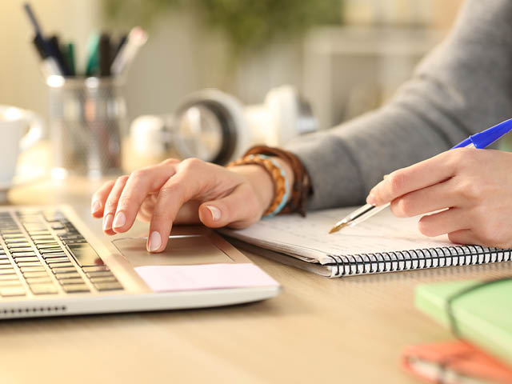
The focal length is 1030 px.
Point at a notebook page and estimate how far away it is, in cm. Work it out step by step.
Position in the image: (337, 243)
Edges: (223, 232), (447, 238)
Span in the image = √((447 − 223)² + (238 − 232)²) = 224 px
Actual span ≈ 14.9 cm
Depth = focal length × actual span / span in the image = 1030 × 14.9 / 224 = 68.5 cm
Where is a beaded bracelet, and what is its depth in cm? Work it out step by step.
Position in the image: (275, 178)
Edges: (254, 154), (285, 205)
Span in the image = √((285 − 254)² + (205 − 154)²) = 60 px
Actual span ≈ 4.4 cm
Depth = focal length × actual span / span in the image = 1030 × 4.4 / 60 = 75.5 cm
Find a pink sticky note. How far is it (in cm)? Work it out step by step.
Position in the image: (204, 278)
Edges: (140, 276), (271, 278)
Span in the image = √((271 − 140)² + (278 − 276)²) = 131 px
Actual span ≈ 7.5 cm
Depth = focal length × actual span / span in the image = 1030 × 7.5 / 131 = 59.0 cm
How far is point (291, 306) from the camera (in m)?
0.582
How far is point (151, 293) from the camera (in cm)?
56.4
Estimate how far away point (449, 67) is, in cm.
93.5
